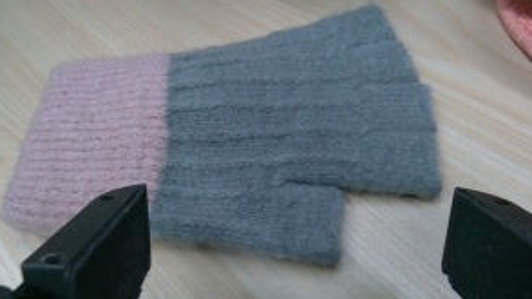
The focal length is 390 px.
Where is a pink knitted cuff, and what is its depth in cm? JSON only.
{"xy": [100, 115], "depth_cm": 15.3}
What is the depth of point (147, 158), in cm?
14.4
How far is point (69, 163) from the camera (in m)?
0.145
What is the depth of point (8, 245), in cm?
14.5
